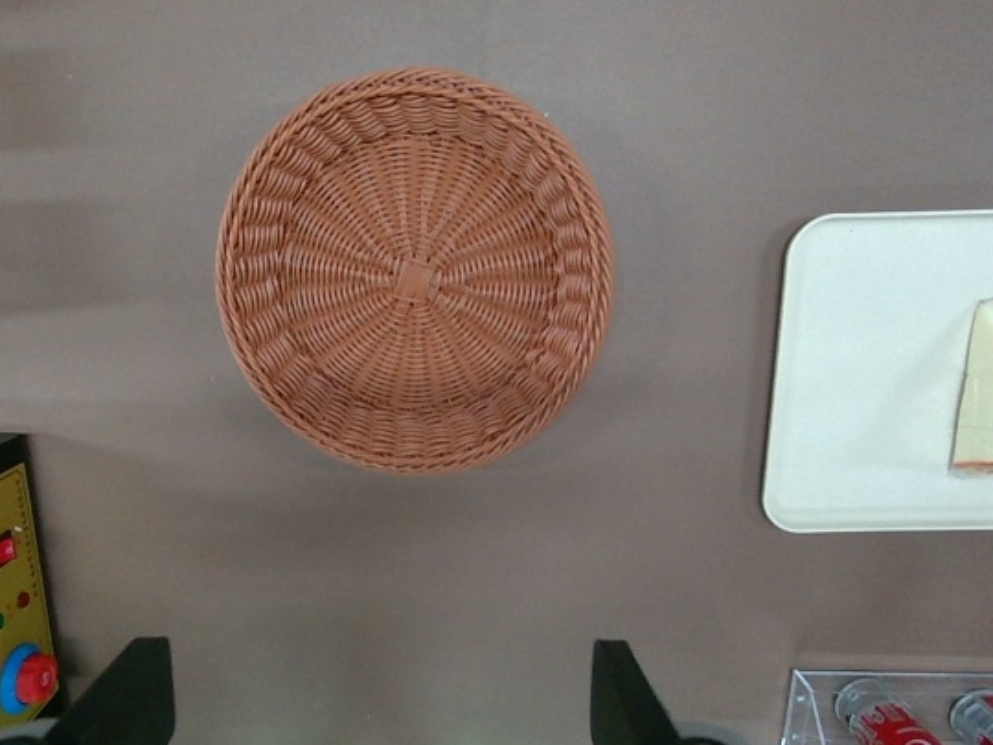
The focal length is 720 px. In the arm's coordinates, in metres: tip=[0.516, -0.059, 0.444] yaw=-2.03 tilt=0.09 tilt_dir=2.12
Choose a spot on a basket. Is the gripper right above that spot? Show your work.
Basket: pixel (414, 271)
Where the gripper would land: (447, 360)
Offset right in the image ≈ -0.025 m
Offset up in the image ≈ 0.071 m
Image right, in the arm's axes = (cos(yaw), sin(yaw)) = (cos(-2.03), sin(-2.03)) = (-0.443, -0.896)
Image up, in the arm's axes = (-sin(yaw), cos(yaw)) = (0.896, -0.443)
Move = offset right · image right + offset up · image up = -0.025 · (-0.443, -0.896) + 0.071 · (0.896, -0.443) = (0.075, -0.009) m
New position = tip + move = (0.516, -0.059) + (0.075, -0.009) = (0.591, -0.068) m
Length of the move = √(0.075² + (-0.009)²) = 0.076 m
Lined up (within 0.02 m)? 0.076 ≥ 0.02, so no
